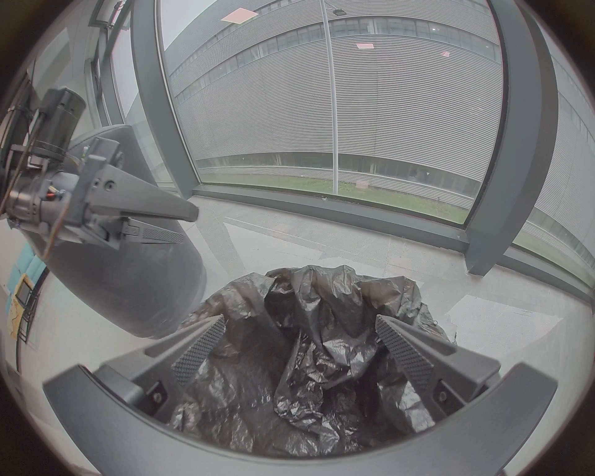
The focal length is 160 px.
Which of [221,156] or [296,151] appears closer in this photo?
[296,151]

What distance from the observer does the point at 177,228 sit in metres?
0.353

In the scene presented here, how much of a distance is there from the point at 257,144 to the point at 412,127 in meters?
0.558

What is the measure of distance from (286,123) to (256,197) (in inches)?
12.96

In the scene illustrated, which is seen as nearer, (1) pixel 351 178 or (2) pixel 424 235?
(2) pixel 424 235

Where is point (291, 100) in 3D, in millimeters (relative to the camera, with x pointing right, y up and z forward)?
(-19, 451, 428)

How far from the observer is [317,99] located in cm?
39.4

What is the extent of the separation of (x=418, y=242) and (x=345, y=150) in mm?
374

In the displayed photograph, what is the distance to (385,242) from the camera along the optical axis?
18.08 inches

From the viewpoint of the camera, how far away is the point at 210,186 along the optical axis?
0.906 meters

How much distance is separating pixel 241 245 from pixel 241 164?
419 mm

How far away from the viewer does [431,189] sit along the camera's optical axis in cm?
39.8

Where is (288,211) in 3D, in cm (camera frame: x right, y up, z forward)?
(-3.4, 10.8, 64.1)

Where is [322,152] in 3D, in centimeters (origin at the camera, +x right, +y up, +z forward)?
(8.7, 29.4, 50.5)

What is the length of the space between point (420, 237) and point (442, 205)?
5.40 inches

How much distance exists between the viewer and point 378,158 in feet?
1.416

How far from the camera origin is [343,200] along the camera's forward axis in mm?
571

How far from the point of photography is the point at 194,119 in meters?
0.636

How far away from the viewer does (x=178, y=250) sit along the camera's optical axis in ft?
1.042

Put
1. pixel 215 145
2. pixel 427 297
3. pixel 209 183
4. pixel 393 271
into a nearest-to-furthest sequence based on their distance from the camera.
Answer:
pixel 427 297
pixel 393 271
pixel 215 145
pixel 209 183

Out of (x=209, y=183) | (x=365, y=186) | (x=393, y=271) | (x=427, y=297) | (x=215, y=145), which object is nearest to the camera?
(x=427, y=297)

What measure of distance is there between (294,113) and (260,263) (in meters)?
0.498

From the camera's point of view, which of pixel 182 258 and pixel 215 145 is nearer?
pixel 182 258
